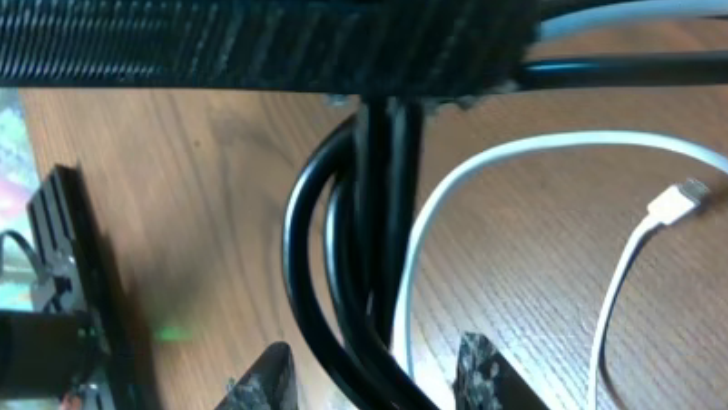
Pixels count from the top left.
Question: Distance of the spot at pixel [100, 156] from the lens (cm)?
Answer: 55.7 cm

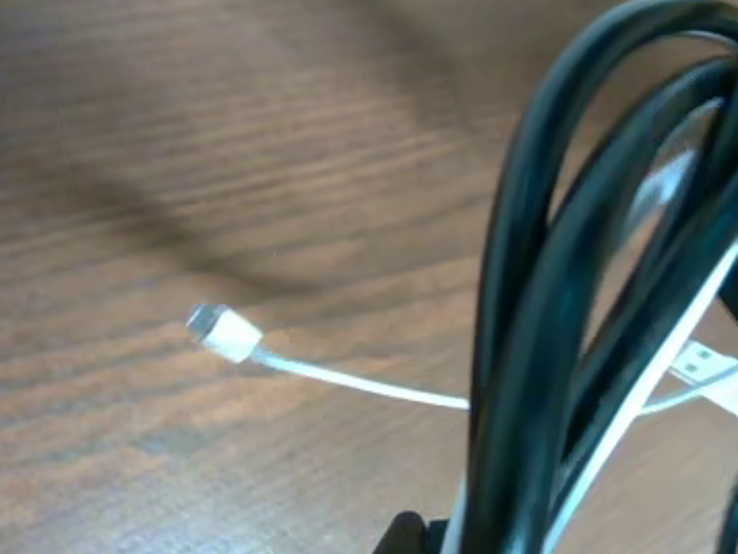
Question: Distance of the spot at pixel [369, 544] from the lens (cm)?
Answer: 26.6 cm

